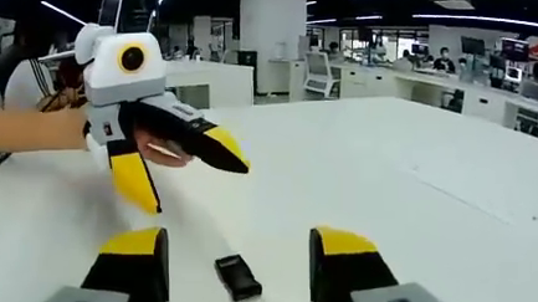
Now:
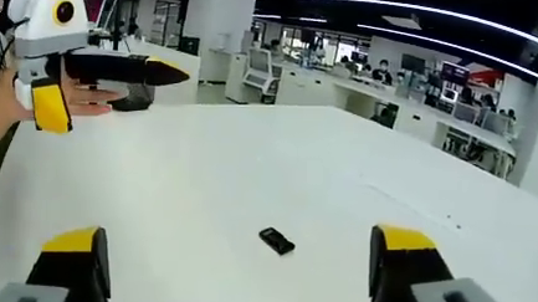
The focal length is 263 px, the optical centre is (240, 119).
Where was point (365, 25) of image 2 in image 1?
[420, 14]
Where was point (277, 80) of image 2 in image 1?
[338, 81]
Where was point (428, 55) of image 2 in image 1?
[486, 36]
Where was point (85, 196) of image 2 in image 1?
[63, 201]
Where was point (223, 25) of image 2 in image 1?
[277, 34]
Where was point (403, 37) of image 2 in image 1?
[458, 21]
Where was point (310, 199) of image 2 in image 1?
[336, 204]
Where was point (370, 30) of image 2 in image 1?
[426, 19]
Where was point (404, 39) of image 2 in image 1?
[460, 22]
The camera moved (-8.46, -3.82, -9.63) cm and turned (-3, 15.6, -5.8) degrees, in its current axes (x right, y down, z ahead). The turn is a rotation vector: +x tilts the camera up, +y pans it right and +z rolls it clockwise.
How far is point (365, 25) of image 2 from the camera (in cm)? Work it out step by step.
Same point in image 1: (420, 14)
Lens distortion: too large to triangulate
Depth ~ 482.7 cm
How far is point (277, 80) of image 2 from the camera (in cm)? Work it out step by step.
Same point in image 1: (338, 81)
Lens distortion: too large to triangulate
Depth ~ 354.5 cm
